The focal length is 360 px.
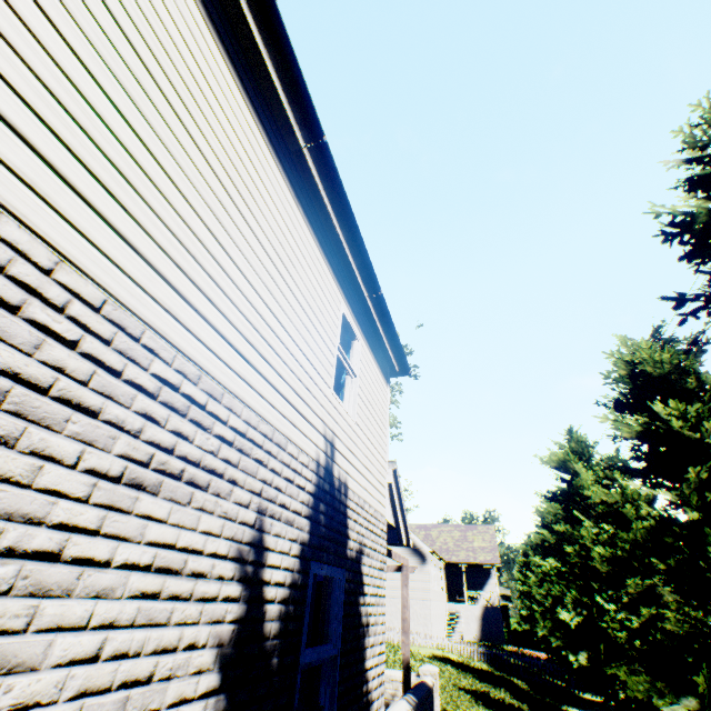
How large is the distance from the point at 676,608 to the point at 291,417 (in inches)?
549

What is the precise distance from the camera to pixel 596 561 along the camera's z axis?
49.7 feet

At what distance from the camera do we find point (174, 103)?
98.7 inches

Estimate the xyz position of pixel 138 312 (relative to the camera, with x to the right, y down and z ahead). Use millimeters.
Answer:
(-1227, -242, 2008)

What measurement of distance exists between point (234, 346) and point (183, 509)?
1.21 m

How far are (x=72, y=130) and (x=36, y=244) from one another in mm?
678

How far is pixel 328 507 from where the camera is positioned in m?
4.12

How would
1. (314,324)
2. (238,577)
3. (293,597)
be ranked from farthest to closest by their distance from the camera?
1. (314,324)
2. (293,597)
3. (238,577)

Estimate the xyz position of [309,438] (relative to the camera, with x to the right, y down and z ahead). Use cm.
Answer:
(-50, 90, 388)

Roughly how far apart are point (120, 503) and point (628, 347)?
1217cm

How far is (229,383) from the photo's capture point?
2695 millimetres

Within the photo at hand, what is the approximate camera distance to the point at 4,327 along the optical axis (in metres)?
1.41

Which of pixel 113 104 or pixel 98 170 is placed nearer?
pixel 98 170

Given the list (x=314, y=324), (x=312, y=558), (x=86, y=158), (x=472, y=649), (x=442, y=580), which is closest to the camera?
(x=86, y=158)

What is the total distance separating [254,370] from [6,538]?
1853 mm

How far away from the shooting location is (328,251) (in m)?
5.25

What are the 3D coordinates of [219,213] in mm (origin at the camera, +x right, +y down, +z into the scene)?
(-1087, -1132, 2840)

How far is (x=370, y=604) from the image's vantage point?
16.7ft

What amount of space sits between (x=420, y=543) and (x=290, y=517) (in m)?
29.4

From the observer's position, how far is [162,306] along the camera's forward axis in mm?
2180

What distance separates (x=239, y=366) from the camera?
2.84 metres

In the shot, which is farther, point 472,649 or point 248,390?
point 472,649

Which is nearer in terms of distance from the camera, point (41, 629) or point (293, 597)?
point (41, 629)
